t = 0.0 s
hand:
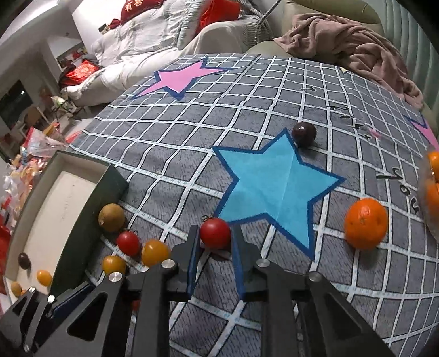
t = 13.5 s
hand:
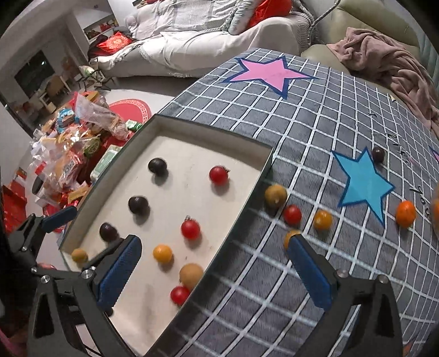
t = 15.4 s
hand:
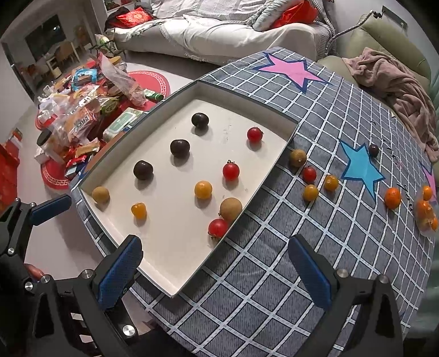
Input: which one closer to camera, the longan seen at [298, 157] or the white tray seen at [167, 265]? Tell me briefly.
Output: The nearer one is the white tray.
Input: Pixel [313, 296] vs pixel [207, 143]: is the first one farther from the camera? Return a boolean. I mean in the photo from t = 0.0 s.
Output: False
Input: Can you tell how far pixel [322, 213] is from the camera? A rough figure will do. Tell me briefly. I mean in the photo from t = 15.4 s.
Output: Depth: 21 cm.
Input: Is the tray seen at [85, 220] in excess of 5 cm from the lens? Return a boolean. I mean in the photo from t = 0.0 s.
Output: True
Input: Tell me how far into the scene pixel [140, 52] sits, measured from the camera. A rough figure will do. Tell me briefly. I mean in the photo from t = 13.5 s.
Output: It's 119 cm away.
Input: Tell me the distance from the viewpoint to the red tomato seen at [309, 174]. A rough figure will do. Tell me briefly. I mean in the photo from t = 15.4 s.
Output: Looks like 22 cm.
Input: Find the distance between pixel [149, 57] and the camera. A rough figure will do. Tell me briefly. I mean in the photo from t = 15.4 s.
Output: About 163 cm from the camera.
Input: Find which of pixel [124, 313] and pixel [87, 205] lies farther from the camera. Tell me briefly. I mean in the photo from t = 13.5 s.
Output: The more distant is pixel [87, 205].
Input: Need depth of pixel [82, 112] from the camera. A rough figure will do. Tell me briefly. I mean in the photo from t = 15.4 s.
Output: The camera is 45 cm from pixel [82, 112].
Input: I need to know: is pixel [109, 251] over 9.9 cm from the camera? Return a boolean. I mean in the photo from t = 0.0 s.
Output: True
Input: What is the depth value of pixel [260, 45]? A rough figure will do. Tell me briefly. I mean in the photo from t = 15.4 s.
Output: The camera is 78 cm from pixel [260, 45].
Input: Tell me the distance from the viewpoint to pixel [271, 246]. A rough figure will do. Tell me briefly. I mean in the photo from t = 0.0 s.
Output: About 12 cm from the camera.
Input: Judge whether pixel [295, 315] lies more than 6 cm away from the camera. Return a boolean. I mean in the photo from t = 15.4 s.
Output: True
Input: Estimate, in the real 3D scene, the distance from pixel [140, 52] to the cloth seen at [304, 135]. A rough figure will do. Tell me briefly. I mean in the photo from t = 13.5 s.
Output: About 169 cm.
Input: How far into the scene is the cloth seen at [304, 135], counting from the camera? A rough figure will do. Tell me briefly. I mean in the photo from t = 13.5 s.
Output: That's 24 cm.
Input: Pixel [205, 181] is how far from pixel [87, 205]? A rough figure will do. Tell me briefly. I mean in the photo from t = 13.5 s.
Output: 19 cm or so.
